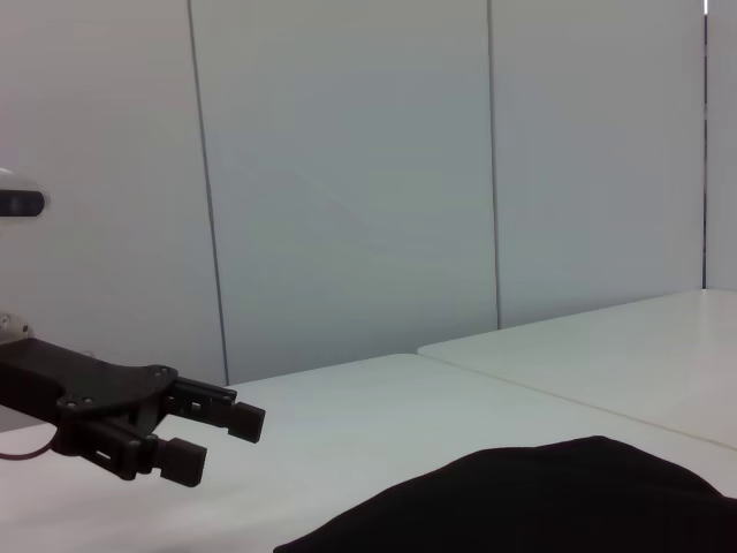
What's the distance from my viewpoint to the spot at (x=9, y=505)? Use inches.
19.5in.
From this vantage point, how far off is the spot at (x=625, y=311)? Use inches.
About 41.0in from the camera.
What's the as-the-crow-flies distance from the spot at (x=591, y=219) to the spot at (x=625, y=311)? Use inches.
Best guess: 5.8in.
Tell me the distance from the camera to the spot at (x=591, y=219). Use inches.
The depth is 41.6in.
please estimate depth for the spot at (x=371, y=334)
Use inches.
About 37.2in from the camera.
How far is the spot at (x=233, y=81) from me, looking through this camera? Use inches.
Around 33.1in.
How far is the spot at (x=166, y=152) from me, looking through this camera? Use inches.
Its depth is about 32.4in.
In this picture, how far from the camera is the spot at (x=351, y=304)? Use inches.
About 36.6in from the camera.
